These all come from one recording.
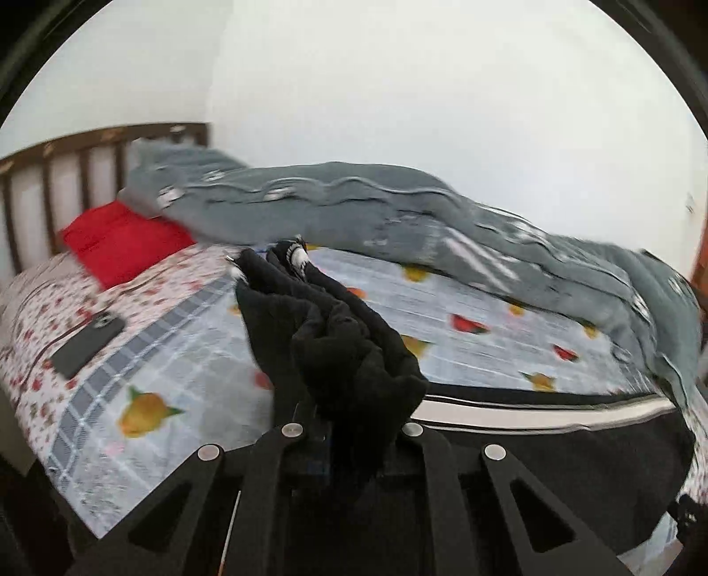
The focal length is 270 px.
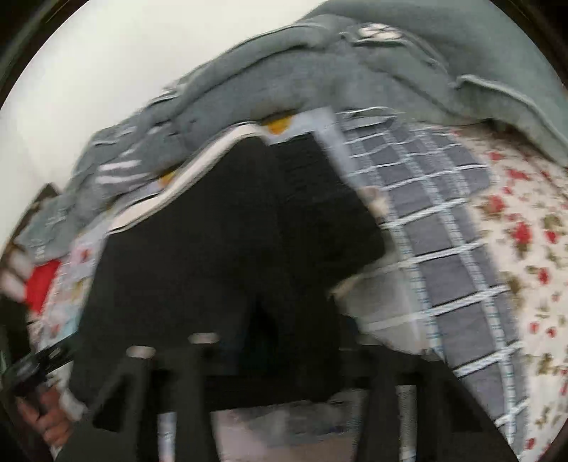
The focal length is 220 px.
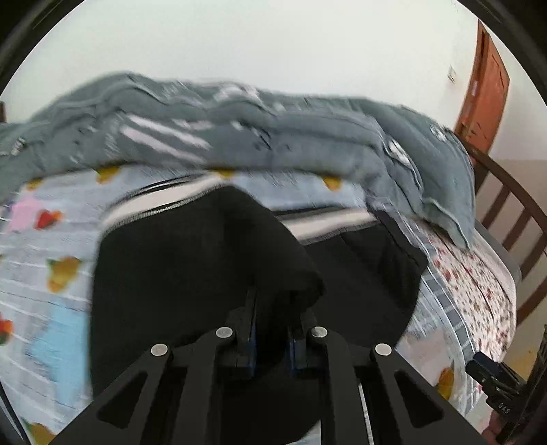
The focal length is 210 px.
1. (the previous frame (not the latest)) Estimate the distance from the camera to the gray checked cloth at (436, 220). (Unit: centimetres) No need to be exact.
13 cm
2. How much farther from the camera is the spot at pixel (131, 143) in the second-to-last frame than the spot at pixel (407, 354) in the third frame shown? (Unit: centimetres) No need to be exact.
15 cm
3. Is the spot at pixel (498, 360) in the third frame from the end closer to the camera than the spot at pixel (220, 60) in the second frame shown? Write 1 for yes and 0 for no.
0
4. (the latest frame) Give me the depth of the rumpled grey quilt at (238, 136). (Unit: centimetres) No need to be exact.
36 cm
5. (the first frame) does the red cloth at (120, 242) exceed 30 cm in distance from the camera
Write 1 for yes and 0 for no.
1
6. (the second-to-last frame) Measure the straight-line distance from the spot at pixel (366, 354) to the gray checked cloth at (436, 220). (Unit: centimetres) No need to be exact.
11 cm
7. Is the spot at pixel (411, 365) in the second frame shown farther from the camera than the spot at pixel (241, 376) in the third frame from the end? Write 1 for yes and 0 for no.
0
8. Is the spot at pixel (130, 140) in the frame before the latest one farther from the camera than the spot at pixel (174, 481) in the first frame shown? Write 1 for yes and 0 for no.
1
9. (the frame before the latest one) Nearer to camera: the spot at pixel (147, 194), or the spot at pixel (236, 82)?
the spot at pixel (236, 82)
